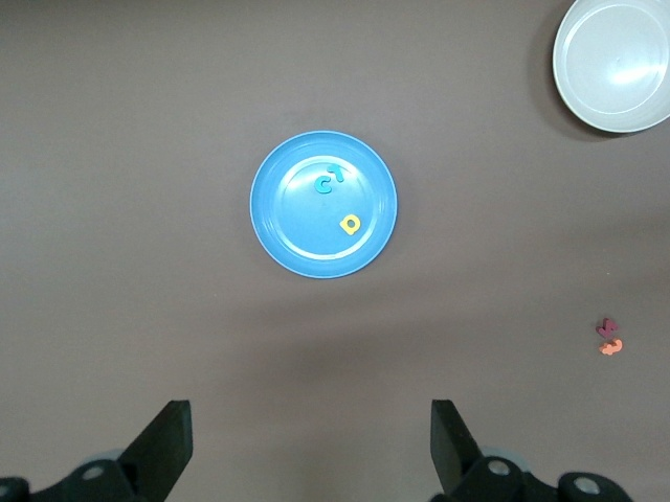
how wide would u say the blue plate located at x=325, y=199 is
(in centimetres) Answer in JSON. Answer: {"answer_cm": 19.7}
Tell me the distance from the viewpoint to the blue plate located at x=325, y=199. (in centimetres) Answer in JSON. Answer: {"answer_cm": 56.0}
